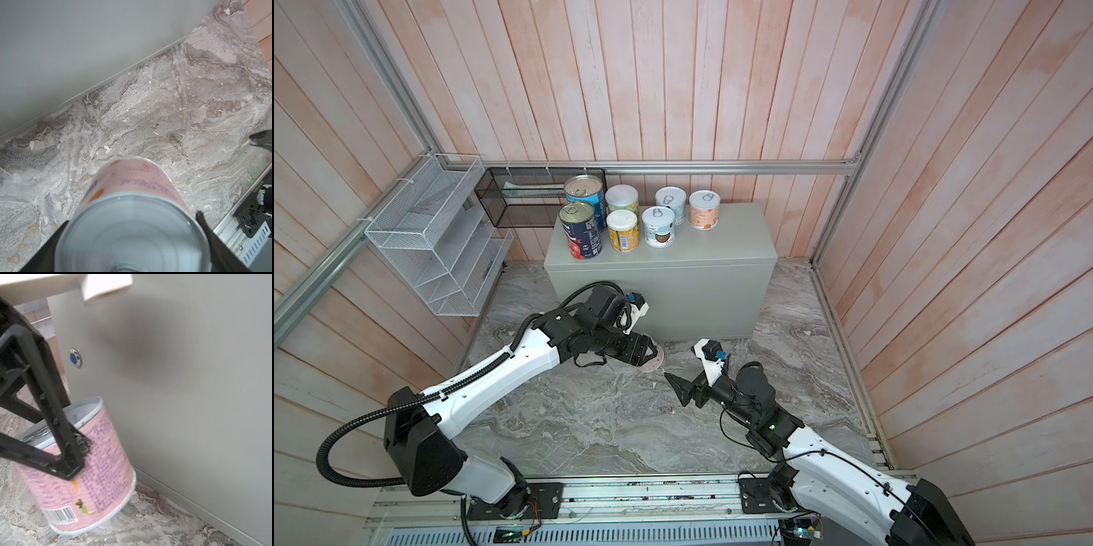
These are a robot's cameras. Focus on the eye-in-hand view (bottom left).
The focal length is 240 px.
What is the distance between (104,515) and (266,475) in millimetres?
160

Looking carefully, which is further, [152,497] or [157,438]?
[152,497]

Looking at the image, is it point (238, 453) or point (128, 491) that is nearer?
point (128, 491)

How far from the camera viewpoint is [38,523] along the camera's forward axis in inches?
12.98

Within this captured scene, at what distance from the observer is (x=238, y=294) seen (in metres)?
0.19

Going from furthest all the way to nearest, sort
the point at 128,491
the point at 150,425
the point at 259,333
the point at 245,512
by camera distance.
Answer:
the point at 150,425
the point at 245,512
the point at 259,333
the point at 128,491

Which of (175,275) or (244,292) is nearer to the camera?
(244,292)

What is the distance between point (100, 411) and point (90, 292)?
0.07m

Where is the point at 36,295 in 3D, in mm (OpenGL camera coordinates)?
(-63, 67, -146)

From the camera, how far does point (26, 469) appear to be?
14.1 centimetres

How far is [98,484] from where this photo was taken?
0.15 metres

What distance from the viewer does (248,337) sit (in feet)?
0.64

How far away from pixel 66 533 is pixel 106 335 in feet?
0.70

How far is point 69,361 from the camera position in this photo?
14.77 inches

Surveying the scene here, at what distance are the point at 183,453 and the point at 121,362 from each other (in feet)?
0.41

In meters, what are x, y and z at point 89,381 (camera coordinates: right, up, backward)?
(-0.074, 0.040, -0.362)

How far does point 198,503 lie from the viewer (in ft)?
1.05

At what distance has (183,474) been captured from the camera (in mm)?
313

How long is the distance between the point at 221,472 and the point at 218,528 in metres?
0.09

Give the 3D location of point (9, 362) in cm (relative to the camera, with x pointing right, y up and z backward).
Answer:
(-6.0, 2.1, -10.8)

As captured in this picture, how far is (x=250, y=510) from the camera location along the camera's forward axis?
0.27 meters

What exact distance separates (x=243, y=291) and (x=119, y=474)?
0.15 metres

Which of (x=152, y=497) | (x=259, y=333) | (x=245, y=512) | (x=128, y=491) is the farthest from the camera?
(x=152, y=497)
